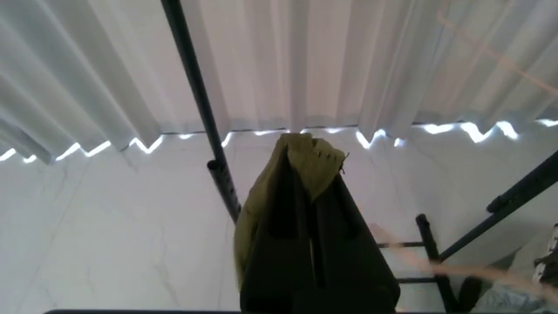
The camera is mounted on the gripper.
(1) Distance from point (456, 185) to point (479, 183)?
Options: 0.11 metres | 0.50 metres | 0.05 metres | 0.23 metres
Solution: 0.11 metres
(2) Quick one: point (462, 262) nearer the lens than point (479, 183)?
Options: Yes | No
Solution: Yes
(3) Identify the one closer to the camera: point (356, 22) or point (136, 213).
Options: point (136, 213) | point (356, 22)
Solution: point (356, 22)
